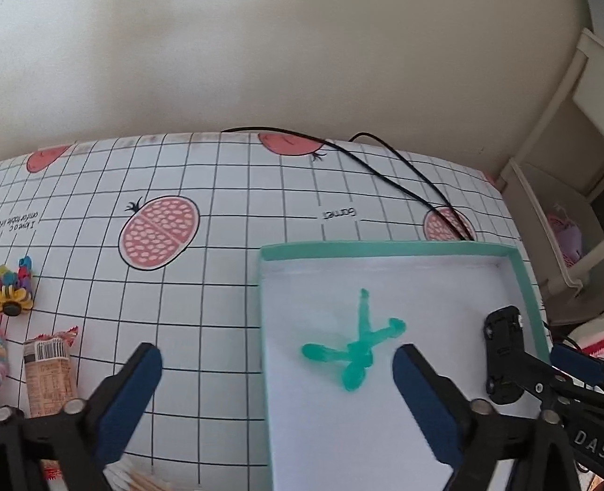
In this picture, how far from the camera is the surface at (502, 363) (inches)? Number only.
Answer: 6.5
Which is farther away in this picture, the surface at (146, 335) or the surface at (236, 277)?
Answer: surface at (236, 277)
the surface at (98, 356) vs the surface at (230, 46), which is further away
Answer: surface at (230, 46)
